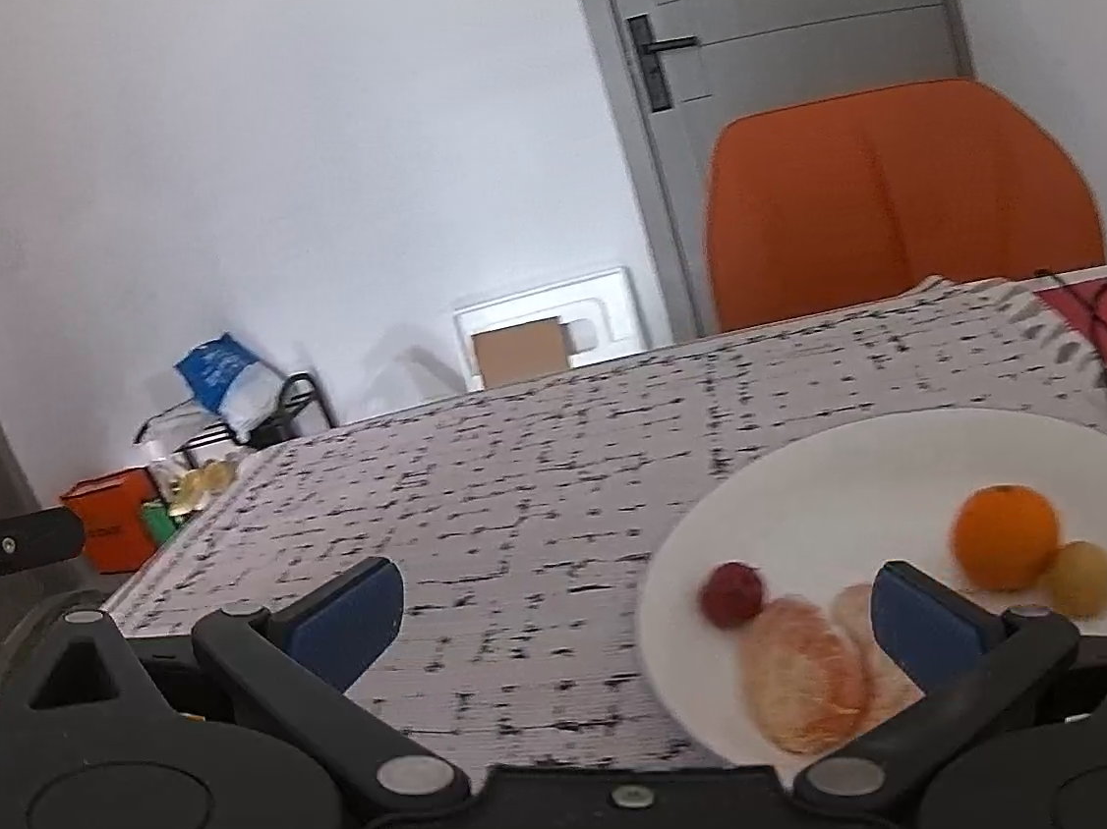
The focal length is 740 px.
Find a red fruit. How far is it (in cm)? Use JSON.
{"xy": [731, 592], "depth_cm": 26.1}
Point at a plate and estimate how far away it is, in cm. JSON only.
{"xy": [830, 489], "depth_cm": 30.9}
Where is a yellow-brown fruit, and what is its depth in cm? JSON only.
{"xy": [1077, 578], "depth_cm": 21.3}
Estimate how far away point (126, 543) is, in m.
2.080
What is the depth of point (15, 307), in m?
1.926
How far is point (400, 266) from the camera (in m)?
1.835
